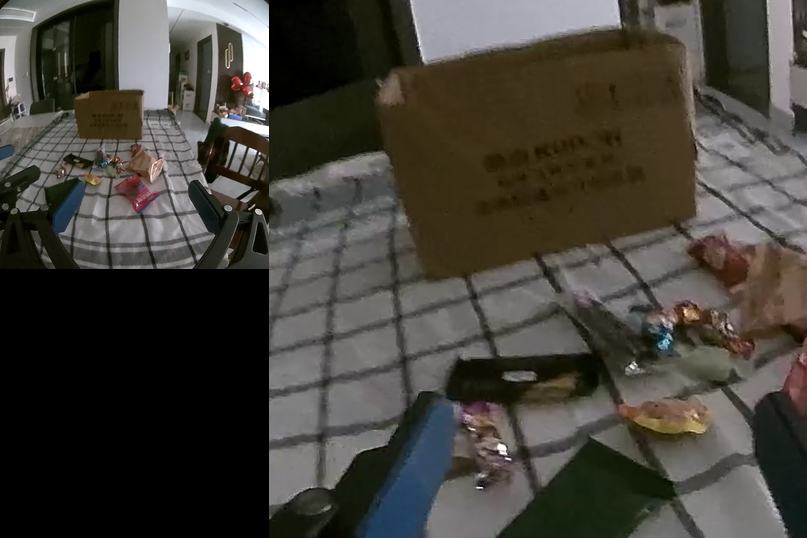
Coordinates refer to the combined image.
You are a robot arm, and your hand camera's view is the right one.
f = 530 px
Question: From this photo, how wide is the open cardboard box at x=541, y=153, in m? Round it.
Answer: 0.23m.

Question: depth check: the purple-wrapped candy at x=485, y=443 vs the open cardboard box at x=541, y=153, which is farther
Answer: The open cardboard box.

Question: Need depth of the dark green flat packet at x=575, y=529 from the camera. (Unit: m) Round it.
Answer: 0.21m.

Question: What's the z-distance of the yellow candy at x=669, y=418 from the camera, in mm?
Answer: 243mm.

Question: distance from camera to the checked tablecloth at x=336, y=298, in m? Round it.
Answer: 0.40m.

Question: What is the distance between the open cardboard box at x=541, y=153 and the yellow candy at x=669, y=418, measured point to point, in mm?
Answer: 214mm.

